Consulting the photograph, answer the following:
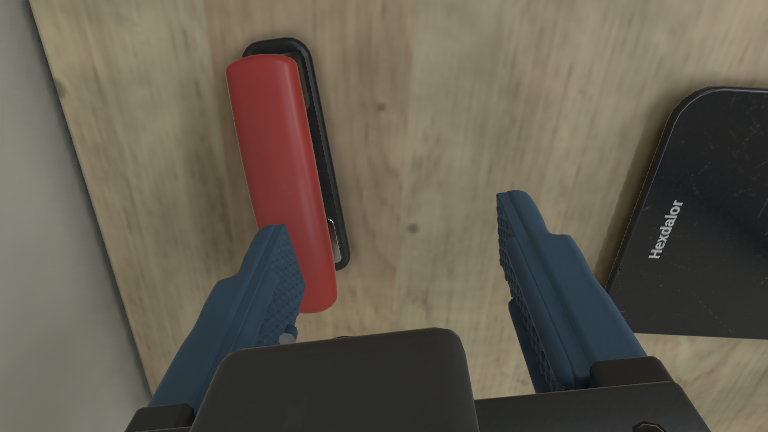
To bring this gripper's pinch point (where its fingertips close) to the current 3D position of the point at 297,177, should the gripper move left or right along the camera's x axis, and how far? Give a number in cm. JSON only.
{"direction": "left", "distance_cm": 4.6}

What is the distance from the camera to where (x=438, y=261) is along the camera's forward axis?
305 millimetres

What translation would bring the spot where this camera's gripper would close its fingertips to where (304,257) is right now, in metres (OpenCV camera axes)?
(-0.045, 0.013, 0.076)

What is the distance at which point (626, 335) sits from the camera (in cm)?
8.7

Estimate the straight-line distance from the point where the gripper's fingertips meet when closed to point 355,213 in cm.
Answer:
13.2

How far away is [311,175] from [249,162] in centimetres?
3.0

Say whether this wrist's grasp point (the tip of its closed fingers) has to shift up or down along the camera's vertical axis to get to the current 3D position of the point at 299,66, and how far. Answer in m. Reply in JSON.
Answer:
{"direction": "up", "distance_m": 0.085}

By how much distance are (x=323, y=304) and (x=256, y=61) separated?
0.13 meters

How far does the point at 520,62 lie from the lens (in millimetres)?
239

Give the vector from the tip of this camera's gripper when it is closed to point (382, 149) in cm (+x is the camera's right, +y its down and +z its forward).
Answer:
(-0.5, -4.9, 10.8)

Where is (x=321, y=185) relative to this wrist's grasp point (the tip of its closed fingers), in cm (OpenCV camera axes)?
(-4.2, -2.8, 11.1)

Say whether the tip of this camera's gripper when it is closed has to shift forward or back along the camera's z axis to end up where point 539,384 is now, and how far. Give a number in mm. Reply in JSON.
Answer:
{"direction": "back", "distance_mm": 50}

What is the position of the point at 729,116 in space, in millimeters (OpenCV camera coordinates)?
(181, -52, 234)

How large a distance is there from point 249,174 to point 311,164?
3.1 centimetres

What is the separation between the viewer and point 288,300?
0.15m

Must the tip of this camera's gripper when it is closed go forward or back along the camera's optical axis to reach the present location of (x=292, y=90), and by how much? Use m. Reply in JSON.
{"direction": "forward", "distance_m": 0.049}

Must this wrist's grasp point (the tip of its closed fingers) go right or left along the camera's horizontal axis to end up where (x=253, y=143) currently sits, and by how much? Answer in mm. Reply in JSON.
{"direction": "left", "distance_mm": 66}

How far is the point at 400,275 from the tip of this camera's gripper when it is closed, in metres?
0.16

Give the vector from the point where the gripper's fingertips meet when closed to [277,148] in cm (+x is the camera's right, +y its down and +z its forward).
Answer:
(-5.4, -4.1, 5.4)

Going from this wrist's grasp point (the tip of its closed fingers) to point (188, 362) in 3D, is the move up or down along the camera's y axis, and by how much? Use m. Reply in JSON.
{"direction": "down", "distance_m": 0.024}
